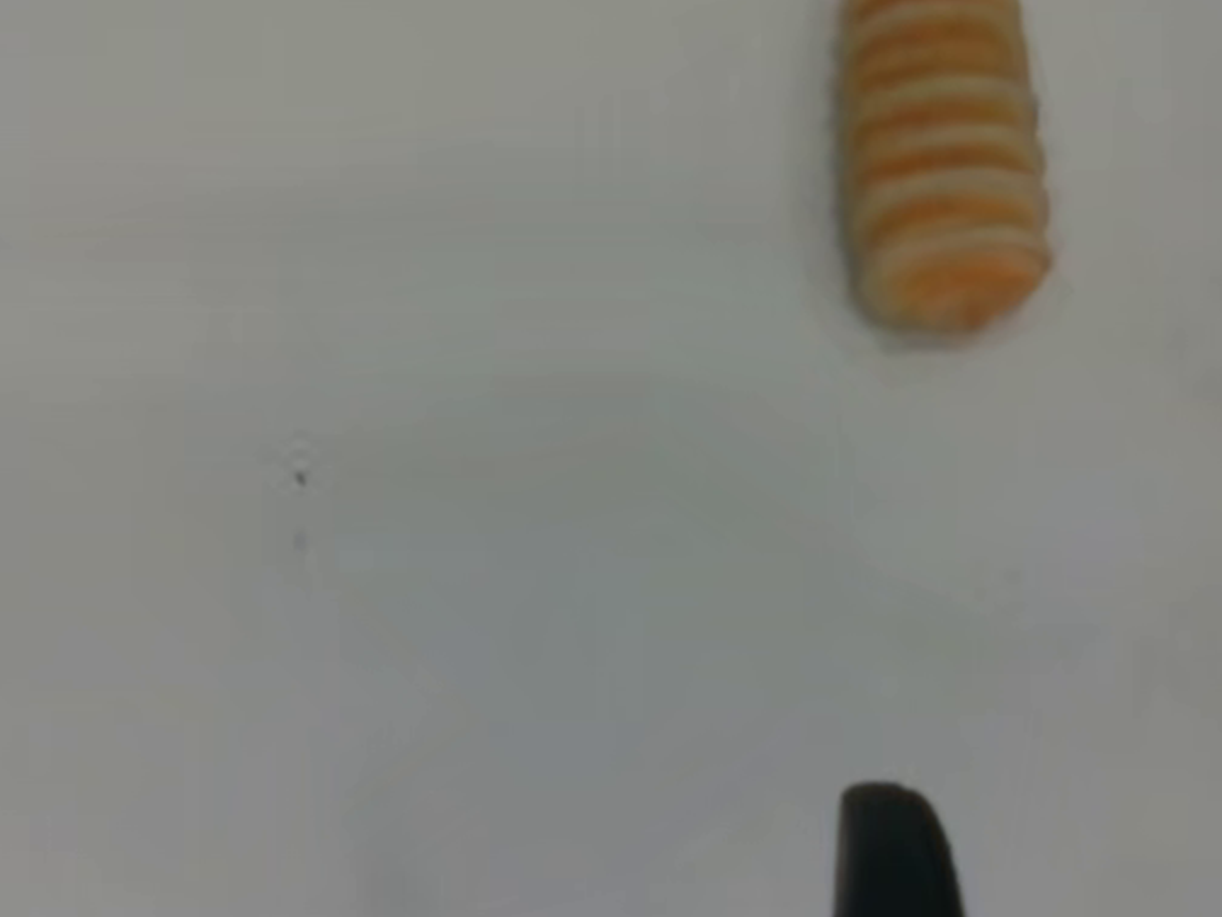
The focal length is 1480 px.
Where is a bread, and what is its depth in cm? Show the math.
Pixel: (941, 134)
Edge pixels: (837, 145), (1041, 145)
Apparent size = 1041 − 837 = 204 px
Physical size ≈ 6.6 cm
Distance = focal length × physical size ÷ apparent size = 1480 × 6.6 ÷ 204 = 47.9 cm
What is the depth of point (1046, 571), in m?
0.461
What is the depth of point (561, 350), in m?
0.484
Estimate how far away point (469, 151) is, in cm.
51.0
